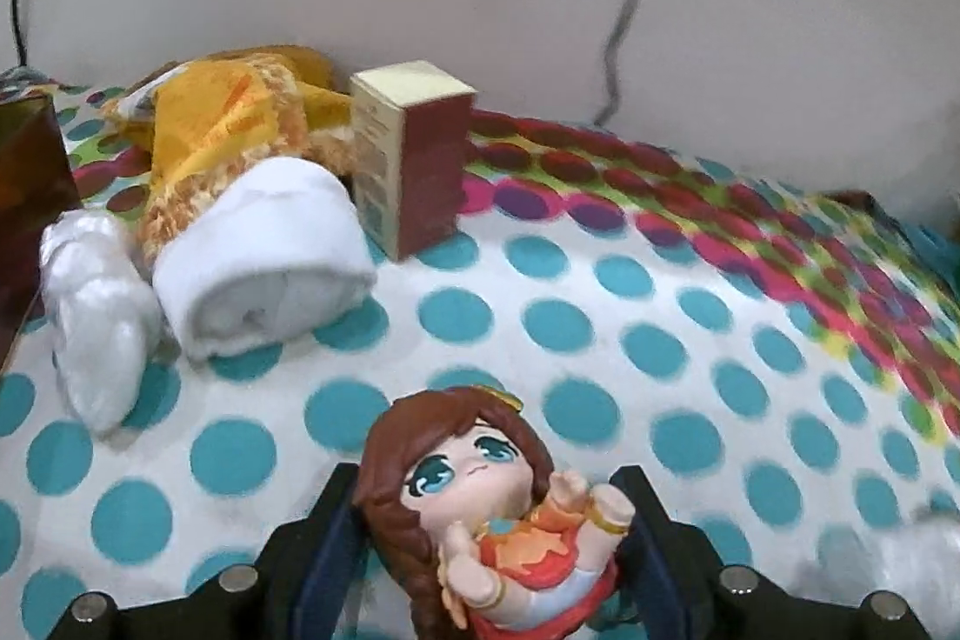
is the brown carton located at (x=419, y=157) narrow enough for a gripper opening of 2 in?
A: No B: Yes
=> B
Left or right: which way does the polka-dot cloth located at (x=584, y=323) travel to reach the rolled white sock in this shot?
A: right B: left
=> B
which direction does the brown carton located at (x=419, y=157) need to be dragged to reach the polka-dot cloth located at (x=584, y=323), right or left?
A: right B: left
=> A
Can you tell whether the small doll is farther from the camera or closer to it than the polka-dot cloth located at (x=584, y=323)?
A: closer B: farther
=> A
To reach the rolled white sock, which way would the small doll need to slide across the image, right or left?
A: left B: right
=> A
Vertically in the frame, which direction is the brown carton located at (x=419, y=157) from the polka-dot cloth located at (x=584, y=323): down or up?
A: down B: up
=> B
